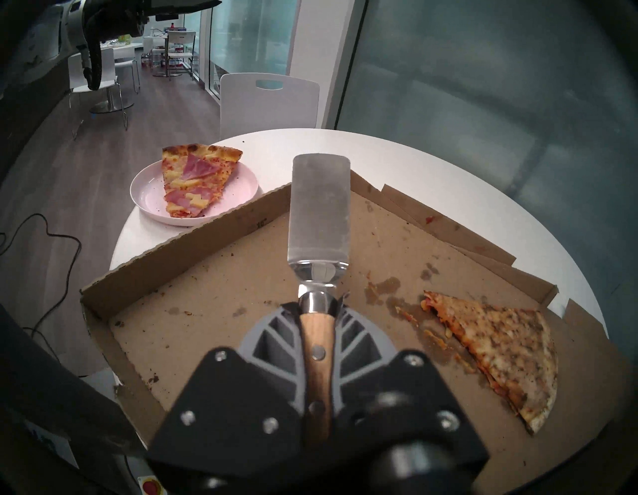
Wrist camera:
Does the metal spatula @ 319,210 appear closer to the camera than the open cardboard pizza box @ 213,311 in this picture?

Yes.

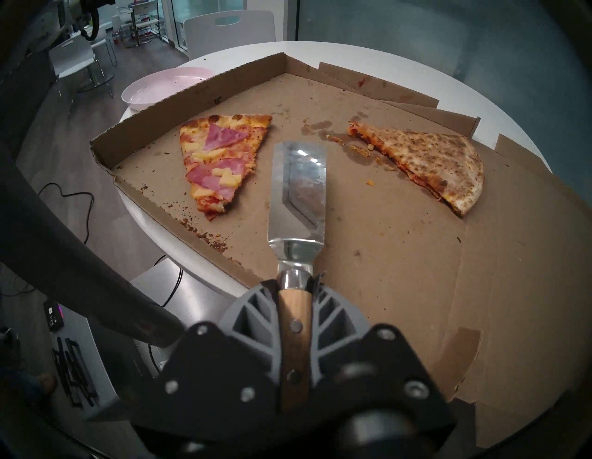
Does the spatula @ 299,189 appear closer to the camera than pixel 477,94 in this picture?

Yes.

